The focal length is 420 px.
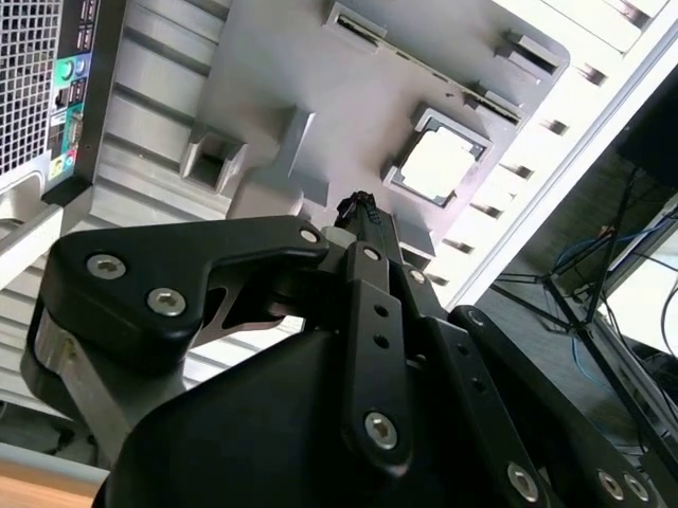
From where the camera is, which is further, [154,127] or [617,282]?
[617,282]

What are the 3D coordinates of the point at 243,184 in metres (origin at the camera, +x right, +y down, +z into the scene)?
(-0.041, -0.029, 0.184)

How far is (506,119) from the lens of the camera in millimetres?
279

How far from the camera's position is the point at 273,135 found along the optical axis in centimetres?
31.3

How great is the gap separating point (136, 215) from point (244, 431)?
1.111 ft

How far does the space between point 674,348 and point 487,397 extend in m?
1.742

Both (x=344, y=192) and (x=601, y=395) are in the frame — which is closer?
(x=344, y=192)

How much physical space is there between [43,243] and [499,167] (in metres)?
0.337

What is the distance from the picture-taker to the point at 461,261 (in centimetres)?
37.7

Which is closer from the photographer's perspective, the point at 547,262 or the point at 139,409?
the point at 139,409

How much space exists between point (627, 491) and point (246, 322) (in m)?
0.089

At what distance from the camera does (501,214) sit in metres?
0.352

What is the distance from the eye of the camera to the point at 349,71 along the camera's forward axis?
288 mm

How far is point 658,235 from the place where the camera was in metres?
1.157

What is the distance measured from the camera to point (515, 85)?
11.38 inches

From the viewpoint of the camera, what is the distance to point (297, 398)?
0.237 feet

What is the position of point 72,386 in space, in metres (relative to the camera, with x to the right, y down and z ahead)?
(-0.050, 0.026, 0.078)
